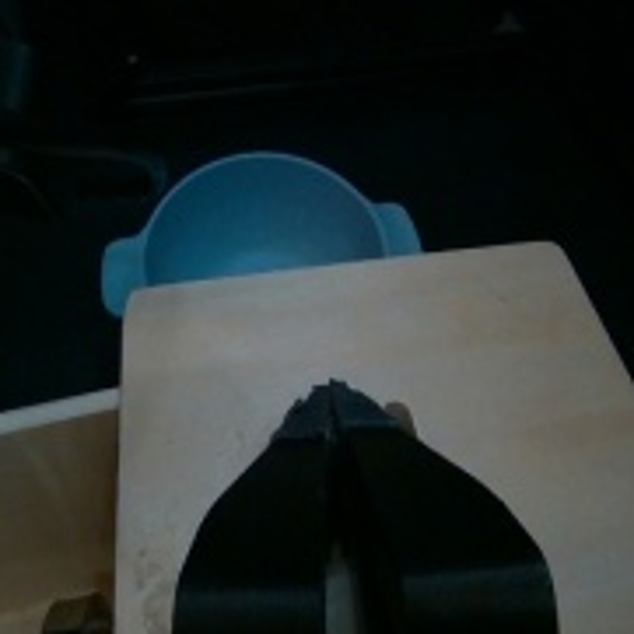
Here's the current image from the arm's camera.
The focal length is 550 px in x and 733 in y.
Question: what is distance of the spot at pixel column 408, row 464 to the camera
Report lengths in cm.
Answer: Roughly 10.2 cm

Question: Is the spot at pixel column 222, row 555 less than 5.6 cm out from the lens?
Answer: No

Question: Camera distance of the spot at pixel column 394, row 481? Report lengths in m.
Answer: Roughly 0.096 m

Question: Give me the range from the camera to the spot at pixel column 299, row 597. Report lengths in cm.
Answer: Roughly 7.0 cm

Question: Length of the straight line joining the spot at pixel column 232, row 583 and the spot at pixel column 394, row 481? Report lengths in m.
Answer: Roughly 0.035 m

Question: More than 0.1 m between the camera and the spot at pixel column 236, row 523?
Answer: No

